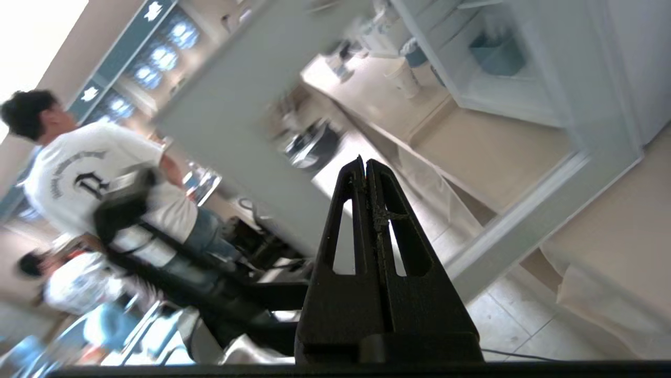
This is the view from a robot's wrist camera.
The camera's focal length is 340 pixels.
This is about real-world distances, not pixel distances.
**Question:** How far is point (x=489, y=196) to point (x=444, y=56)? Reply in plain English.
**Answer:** The Euclidean distance from point (x=489, y=196) to point (x=444, y=56) measures 0.291 m.

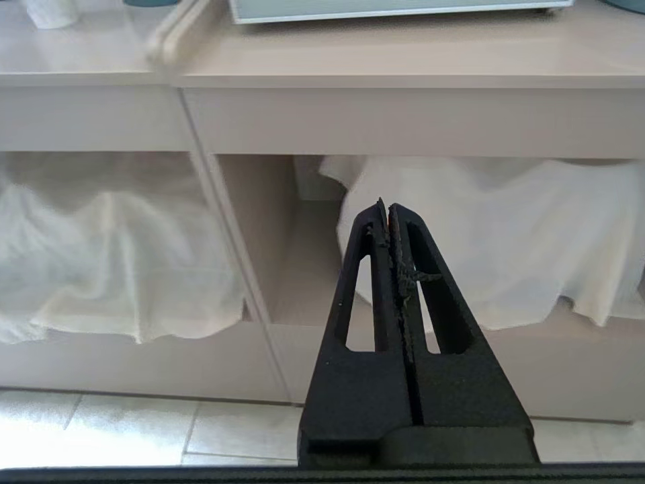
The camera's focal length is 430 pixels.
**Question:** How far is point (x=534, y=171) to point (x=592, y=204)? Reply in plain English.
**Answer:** The Euclidean distance from point (x=534, y=171) to point (x=592, y=204) measures 0.106 m.

